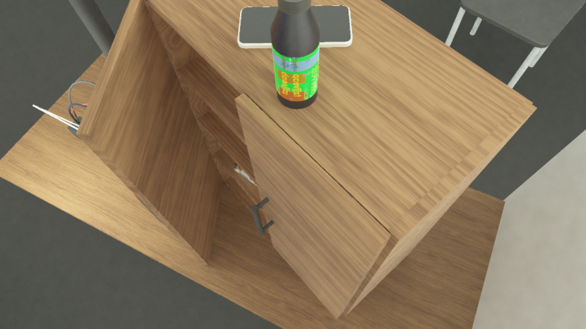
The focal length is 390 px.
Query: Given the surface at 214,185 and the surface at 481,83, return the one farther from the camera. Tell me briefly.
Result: The surface at 214,185, I'd say.
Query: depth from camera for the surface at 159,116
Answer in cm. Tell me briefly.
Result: Looks like 63.6 centimetres.
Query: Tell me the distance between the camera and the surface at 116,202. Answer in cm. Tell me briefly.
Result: 107.5 centimetres.
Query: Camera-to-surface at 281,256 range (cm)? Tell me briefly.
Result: It's about 98.9 centimetres away.
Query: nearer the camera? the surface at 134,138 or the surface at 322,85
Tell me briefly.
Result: The surface at 322,85 is nearer the lens.
